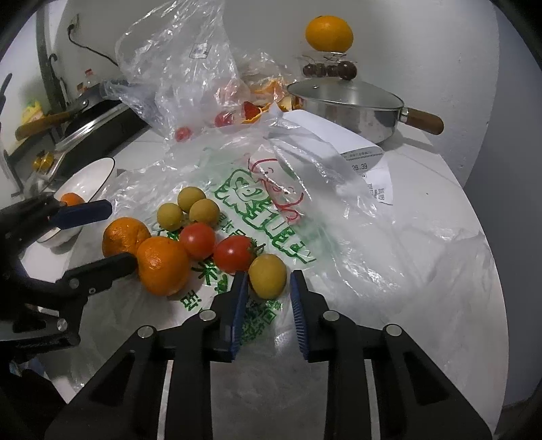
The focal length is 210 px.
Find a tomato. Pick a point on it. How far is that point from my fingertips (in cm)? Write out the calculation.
Where the fingertips would meet: at (269, 278), depth ≈ 12.9 cm
Tomato: at (196, 237), depth ≈ 14.0 cm
Forward = object depth − fingertip depth = 14.0 − 12.9 = 1.1 cm
Right of the fingertips ≈ -5.1 cm
Down from the fingertips ≈ -2.5 cm
Distance = √(forward² + right² + down²) = √(1.1² + (-5.1)² + (-2.5)²) = 5.8 cm
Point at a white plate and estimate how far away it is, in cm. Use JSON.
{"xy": [93, 176], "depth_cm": 25.6}
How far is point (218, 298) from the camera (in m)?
0.091
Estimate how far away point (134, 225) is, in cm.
13.6
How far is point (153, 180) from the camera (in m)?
0.206
